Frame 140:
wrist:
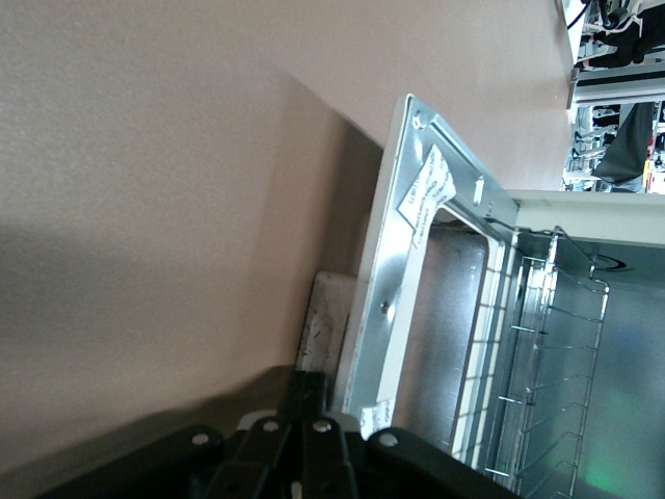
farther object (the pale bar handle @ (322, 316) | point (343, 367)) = the pale bar handle @ (322, 316)
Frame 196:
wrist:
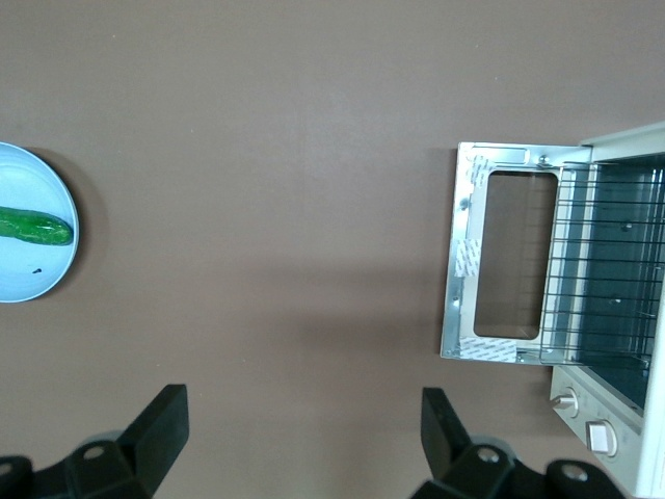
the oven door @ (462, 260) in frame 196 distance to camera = 52.3 centimetres
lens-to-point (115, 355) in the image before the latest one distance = 10.8 centimetres
